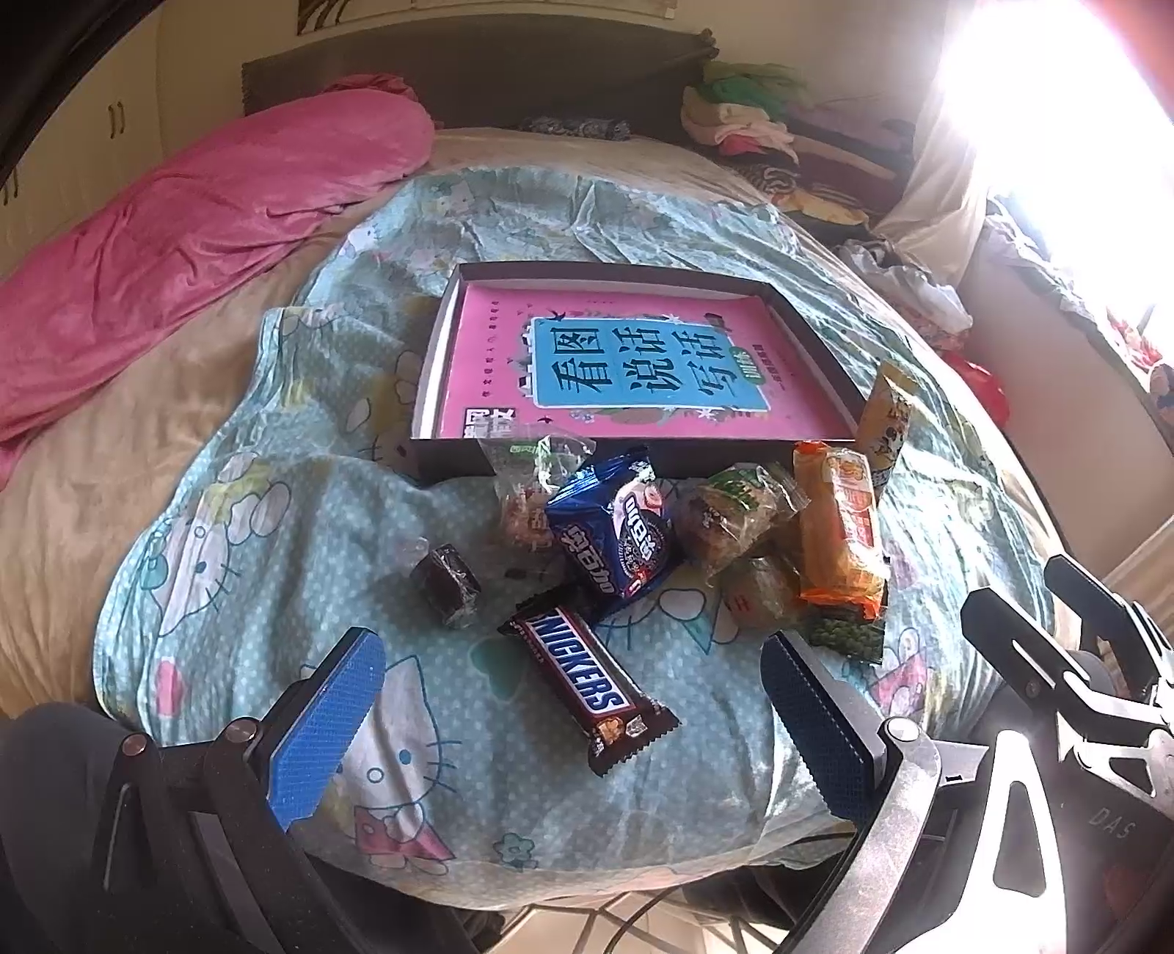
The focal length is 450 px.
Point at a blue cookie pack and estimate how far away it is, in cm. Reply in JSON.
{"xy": [609, 521], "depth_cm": 18.8}
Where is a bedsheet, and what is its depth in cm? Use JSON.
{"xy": [462, 796], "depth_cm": 16.3}
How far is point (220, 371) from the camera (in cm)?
29.2
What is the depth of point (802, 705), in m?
0.086
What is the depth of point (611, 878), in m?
0.167
